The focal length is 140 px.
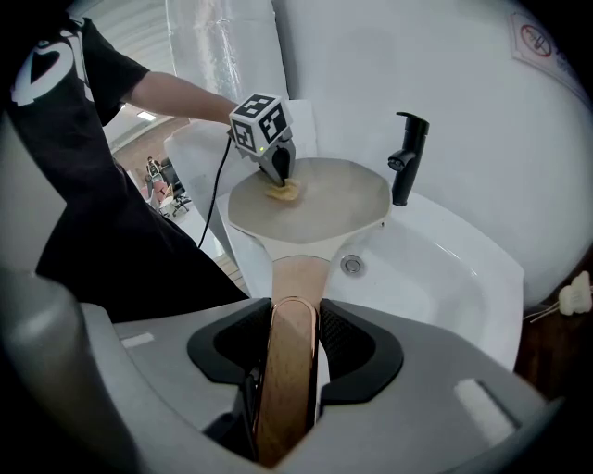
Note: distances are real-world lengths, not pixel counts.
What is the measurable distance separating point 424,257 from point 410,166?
0.569ft

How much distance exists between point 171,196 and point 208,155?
3.320 m

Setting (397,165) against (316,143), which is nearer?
(397,165)

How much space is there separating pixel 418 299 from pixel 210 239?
219.1 cm

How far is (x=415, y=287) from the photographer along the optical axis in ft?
0.718

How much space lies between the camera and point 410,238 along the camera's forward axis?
0.753 feet

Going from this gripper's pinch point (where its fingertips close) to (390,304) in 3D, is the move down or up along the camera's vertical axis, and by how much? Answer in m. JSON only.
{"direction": "down", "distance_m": 0.084}

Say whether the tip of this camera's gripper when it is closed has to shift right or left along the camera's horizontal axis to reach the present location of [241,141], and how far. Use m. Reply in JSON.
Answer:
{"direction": "left", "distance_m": 0.093}

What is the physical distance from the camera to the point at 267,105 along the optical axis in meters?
0.162

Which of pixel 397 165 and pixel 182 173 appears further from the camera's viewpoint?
pixel 182 173

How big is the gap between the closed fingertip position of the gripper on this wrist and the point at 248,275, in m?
0.120

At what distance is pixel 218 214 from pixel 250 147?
1.042 ft

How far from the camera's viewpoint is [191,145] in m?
0.301

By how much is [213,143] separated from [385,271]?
0.557m

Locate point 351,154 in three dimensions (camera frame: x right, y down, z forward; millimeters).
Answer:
(177, -260, 405)

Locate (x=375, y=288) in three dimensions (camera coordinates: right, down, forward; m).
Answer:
(0.159, 0.112, 0.252)

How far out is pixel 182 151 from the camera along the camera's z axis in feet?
0.967

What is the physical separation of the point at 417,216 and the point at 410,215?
0.015m

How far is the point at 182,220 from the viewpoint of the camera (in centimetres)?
250.0

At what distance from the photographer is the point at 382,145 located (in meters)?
0.309

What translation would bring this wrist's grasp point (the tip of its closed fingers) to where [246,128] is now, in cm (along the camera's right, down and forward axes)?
(-7.2, -21.6, 7.2)

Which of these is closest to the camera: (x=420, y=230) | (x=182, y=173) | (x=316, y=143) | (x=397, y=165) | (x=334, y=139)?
(x=397, y=165)

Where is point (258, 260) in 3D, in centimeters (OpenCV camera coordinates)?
(-6.4, 4.4, 22.0)

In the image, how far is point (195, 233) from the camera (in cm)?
205.9

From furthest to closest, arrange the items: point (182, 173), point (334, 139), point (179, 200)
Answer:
1. point (179, 200)
2. point (334, 139)
3. point (182, 173)

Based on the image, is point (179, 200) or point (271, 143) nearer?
point (271, 143)
